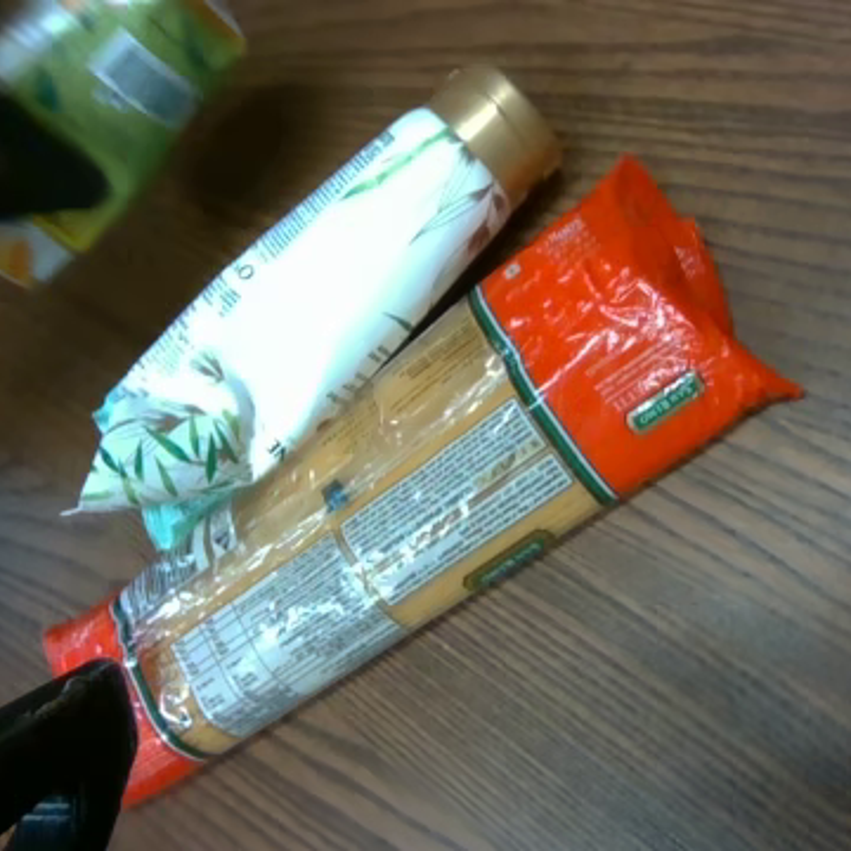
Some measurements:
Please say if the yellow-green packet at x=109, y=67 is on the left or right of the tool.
Left
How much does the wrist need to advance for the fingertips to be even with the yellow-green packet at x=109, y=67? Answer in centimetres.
22.1 cm
